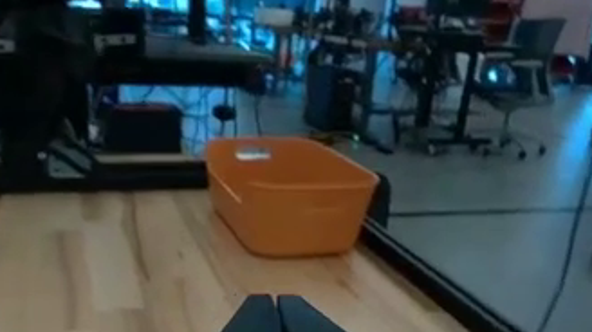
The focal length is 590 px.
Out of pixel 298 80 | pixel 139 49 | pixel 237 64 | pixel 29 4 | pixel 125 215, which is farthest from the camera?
pixel 298 80

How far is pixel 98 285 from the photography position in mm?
482

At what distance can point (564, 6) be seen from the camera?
17.707 feet

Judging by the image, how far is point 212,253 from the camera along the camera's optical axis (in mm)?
577

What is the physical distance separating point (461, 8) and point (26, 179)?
4382 mm

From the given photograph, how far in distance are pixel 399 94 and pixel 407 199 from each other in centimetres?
198.9

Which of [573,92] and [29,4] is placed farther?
[573,92]

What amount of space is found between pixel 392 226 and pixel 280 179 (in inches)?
99.66

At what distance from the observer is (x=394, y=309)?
1.662 ft

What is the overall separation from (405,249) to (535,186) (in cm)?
388.6

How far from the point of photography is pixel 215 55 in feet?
3.62

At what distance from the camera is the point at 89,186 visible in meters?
0.72

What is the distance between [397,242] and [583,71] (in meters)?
5.58

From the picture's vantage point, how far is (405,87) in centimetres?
549.2

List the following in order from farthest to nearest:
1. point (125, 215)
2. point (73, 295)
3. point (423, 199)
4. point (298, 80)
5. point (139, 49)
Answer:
point (298, 80) → point (423, 199) → point (125, 215) → point (139, 49) → point (73, 295)

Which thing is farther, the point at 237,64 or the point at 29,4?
the point at 237,64

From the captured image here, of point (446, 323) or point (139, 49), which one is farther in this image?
point (139, 49)

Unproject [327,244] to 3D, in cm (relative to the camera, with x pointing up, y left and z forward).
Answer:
(-7.7, -2.9, 58.2)

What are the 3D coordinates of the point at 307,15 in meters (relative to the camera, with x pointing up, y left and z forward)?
(1.283, -0.077, 5.245)

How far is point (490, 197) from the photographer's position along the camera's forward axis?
3.87 m

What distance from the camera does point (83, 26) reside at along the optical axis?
0.54 m

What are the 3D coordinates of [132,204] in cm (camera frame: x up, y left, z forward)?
(-4.6, 19.7, 69.0)

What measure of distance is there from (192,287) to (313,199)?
0.14 m
